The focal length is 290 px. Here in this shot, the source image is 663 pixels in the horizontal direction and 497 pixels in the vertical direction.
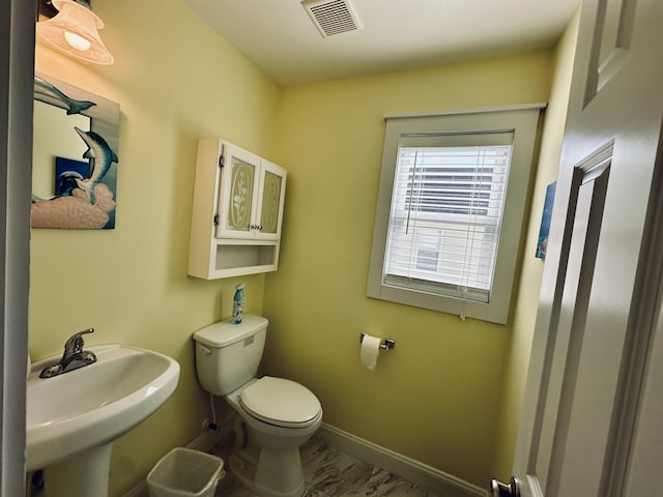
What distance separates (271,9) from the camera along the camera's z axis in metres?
1.30

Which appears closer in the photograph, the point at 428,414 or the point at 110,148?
the point at 110,148

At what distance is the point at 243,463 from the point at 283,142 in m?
2.02

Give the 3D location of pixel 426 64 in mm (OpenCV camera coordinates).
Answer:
(525, -1019, 1585)

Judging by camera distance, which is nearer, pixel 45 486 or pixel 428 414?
pixel 45 486

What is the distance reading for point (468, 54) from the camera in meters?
1.47

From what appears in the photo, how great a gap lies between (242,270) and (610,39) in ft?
5.31

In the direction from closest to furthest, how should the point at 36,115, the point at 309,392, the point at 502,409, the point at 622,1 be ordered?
the point at 622,1 < the point at 36,115 < the point at 502,409 < the point at 309,392

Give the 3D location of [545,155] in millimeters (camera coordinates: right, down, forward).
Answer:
(968, -420, 1294)

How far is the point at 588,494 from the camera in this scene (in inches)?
14.1

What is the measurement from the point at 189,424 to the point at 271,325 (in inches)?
28.7

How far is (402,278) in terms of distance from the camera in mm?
1722

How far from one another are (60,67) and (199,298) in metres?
1.12

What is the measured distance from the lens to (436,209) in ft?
5.34

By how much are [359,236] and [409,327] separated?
0.62 m

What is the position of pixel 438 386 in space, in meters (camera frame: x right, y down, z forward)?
(0.61, 0.78, 1.62)

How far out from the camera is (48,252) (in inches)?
39.4

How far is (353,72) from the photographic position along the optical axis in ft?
5.67

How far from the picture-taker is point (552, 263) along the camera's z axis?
2.02 feet

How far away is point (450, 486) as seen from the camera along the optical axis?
160 centimetres

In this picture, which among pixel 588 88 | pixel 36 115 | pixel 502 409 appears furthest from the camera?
pixel 502 409

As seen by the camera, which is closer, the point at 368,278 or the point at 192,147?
the point at 192,147

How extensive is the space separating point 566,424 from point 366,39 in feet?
5.47
